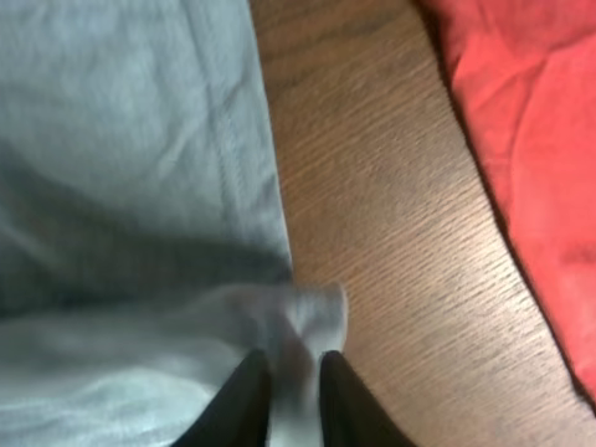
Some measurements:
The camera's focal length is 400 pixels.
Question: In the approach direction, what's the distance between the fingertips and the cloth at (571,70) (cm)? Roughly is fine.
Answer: 9 cm.

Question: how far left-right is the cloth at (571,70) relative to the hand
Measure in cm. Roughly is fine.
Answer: Right 10 cm.

